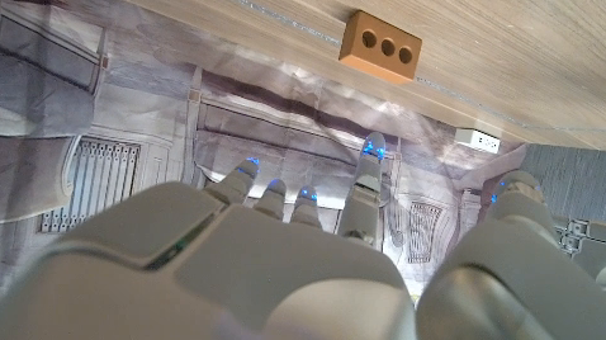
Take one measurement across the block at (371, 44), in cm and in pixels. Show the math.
Real span ≈ 10.6 cm
Edge pixels: (343, 33), (418, 63)
Span in pixels = sqrt((418 - 343)^2 + (63 - 33)^2) = 81 px
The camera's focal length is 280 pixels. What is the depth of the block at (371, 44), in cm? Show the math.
Depth = focal length * real span / span in pixels = 280 * 10.6 / 81 = 36.6 cm
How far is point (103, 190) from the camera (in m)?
0.58
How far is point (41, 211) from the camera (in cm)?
53.9
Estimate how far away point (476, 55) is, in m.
0.38
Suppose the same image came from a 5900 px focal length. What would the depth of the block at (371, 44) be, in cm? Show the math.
Depth = focal length * real span / span in pixels = 5900 * 10.6 / 81 = 772.1 cm
